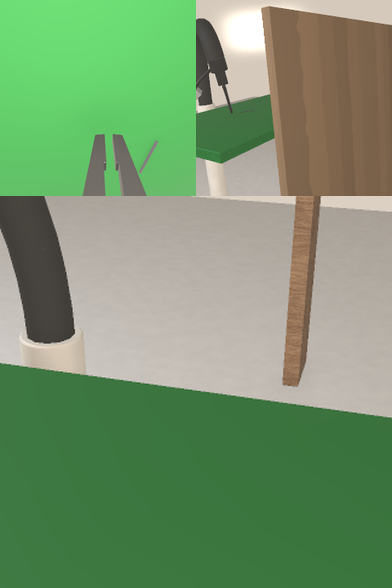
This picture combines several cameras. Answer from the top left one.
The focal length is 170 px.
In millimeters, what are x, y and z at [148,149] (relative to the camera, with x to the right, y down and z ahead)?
(57, 59, 193)

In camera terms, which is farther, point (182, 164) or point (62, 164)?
point (182, 164)

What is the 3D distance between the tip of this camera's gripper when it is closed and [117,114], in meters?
0.021

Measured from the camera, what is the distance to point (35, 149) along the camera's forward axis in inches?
6.50

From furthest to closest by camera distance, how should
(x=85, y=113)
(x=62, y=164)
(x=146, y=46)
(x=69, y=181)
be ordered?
(x=69, y=181) > (x=62, y=164) > (x=85, y=113) > (x=146, y=46)

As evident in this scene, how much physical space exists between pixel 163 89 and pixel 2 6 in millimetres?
122

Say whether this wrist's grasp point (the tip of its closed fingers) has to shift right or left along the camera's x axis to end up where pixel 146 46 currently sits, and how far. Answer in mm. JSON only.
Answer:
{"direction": "right", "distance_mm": 24}

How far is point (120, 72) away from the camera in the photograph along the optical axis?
12.4cm

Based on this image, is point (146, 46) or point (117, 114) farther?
point (117, 114)

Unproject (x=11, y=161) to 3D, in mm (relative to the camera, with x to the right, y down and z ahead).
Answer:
(-88, 64, 171)

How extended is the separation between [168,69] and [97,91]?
0.185 ft

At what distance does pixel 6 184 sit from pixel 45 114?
124mm

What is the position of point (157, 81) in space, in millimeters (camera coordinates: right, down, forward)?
(47, -13, 133)

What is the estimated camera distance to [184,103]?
0.504ft

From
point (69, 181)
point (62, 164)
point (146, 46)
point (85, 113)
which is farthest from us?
point (69, 181)

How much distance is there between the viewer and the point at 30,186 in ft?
0.681

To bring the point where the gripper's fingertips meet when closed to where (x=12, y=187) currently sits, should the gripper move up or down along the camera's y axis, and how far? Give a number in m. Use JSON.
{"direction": "down", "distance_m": 0.074}

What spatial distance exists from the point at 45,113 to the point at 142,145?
0.111 meters

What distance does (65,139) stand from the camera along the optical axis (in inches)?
6.37

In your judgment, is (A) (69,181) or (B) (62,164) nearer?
(B) (62,164)

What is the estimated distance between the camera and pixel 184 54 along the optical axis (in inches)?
4.79

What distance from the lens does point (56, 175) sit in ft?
0.657

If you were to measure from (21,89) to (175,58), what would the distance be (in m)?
0.113

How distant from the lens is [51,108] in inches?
5.33

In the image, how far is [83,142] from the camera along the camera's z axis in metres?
0.168

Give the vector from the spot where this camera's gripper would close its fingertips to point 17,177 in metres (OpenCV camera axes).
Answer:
(-0.100, 0.057, 0.048)

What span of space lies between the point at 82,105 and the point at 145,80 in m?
0.054
